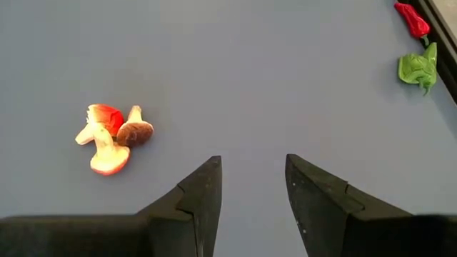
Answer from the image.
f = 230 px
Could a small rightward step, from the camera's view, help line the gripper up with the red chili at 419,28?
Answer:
yes
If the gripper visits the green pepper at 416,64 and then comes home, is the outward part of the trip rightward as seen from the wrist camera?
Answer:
yes
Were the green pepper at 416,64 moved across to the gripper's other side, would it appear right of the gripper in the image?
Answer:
no
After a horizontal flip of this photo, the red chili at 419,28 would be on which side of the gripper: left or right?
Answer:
left
